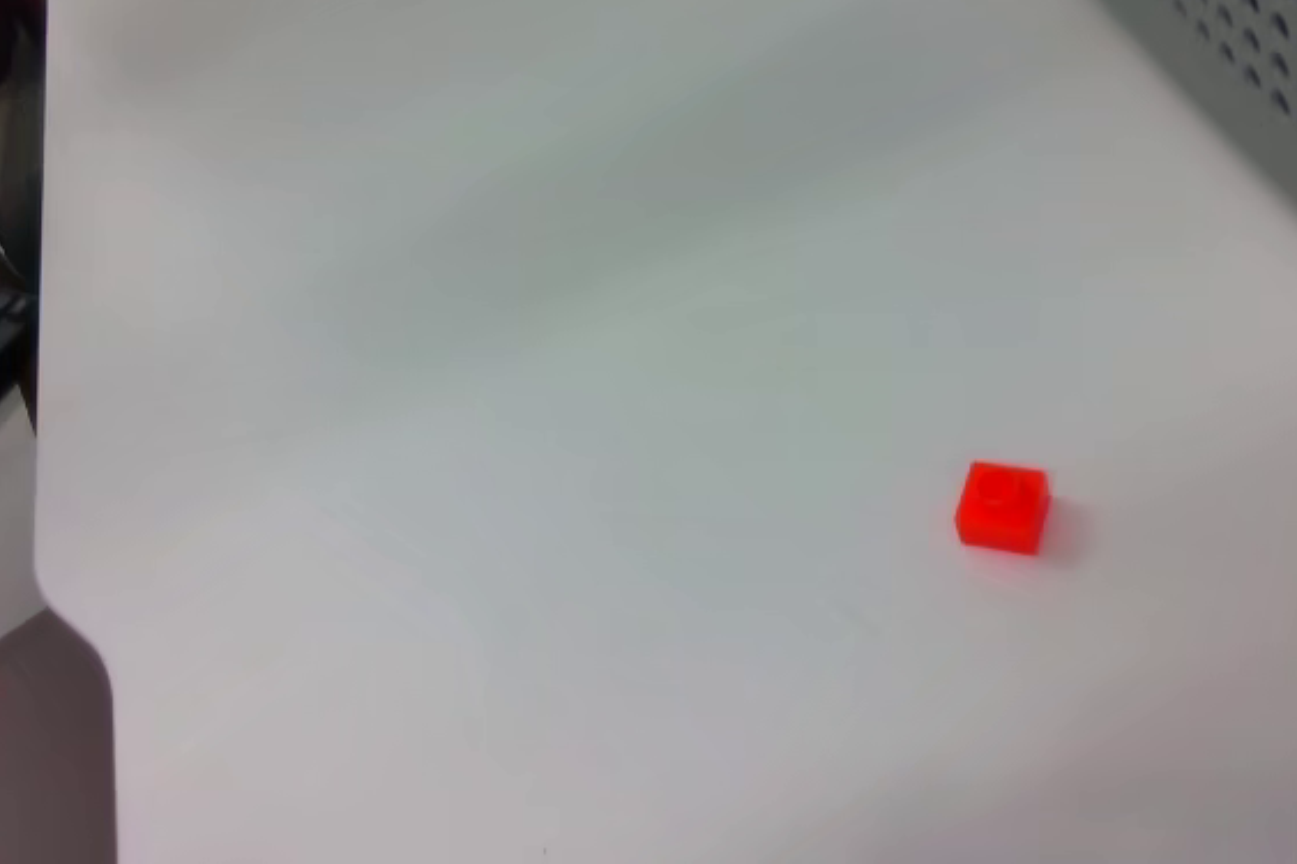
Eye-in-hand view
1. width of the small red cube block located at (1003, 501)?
0.7 inches.
